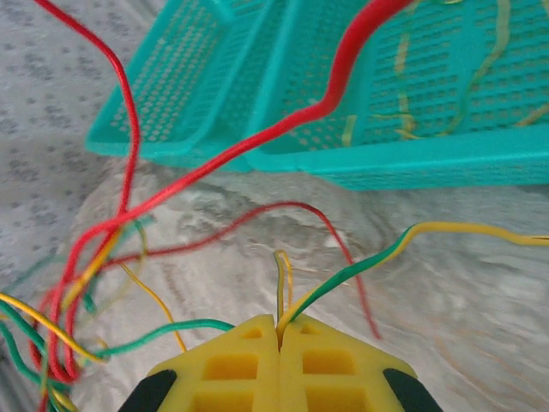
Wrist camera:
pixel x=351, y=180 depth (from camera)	26.7 cm
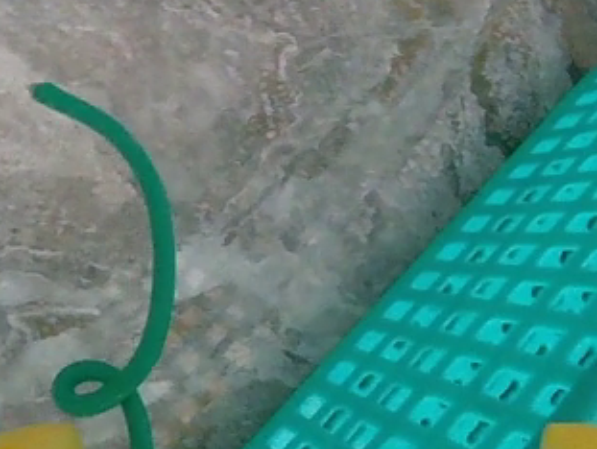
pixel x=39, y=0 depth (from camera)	15.7 cm
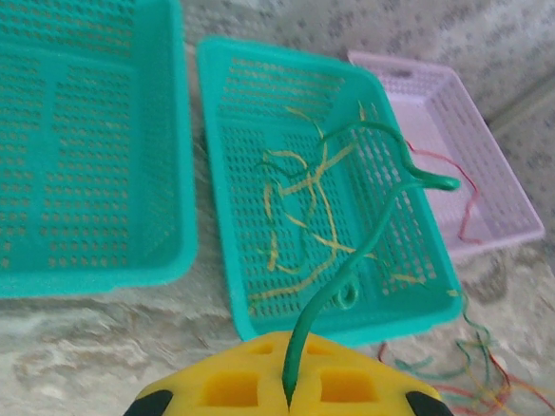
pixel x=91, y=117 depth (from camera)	43.1 cm
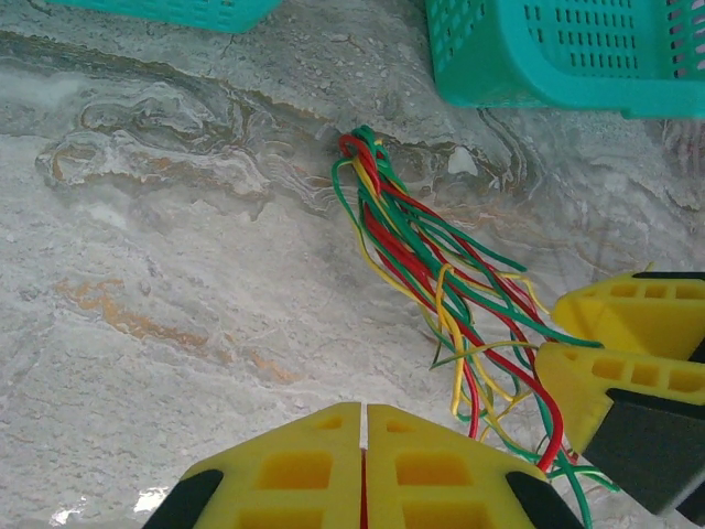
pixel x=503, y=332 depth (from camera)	28.0 cm
